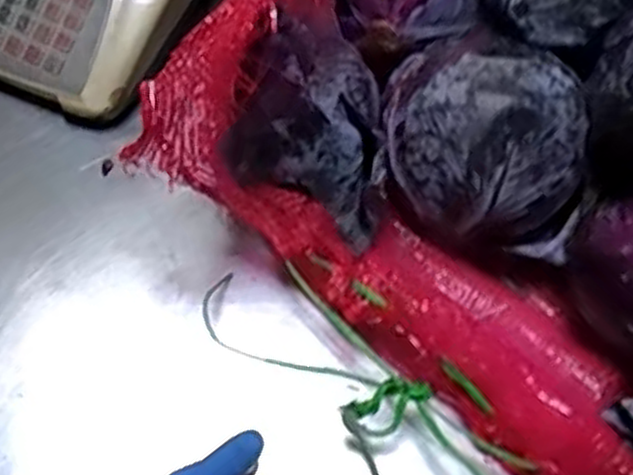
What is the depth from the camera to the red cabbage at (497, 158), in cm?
52.8
